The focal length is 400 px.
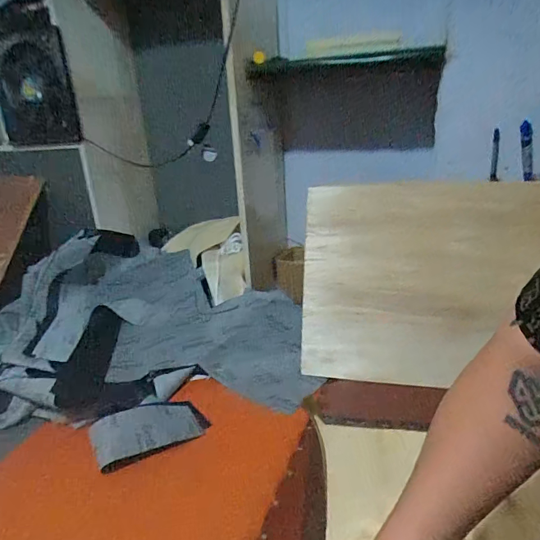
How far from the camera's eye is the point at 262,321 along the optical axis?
3.317ft

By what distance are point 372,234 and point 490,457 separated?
602 millimetres

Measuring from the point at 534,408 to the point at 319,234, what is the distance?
610mm

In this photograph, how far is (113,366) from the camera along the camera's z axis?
2.936ft

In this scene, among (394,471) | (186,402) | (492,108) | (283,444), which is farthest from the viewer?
(492,108)

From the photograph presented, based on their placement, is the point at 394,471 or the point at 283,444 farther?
the point at 283,444

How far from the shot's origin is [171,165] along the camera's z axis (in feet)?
3.599

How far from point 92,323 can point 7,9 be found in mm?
765

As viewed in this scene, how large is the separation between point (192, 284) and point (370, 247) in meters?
0.502

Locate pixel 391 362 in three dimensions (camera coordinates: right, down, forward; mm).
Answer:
(257, 196, 856)

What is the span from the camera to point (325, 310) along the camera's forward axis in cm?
88.7

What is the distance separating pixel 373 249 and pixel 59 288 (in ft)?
2.732

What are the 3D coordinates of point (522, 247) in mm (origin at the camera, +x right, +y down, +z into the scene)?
(531, -47, 851)

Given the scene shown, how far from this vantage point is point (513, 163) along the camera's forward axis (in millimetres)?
909

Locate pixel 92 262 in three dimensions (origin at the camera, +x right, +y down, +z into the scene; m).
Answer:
(-0.522, -0.021, 1.188)

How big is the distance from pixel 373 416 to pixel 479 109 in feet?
2.682

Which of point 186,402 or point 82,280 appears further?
point 82,280

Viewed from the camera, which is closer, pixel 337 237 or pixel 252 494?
pixel 252 494

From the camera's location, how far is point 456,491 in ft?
1.044

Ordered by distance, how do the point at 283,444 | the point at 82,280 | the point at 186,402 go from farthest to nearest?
1. the point at 82,280
2. the point at 186,402
3. the point at 283,444

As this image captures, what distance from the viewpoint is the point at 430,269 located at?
0.857m

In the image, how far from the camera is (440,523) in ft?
1.017

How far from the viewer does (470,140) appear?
1.070 meters
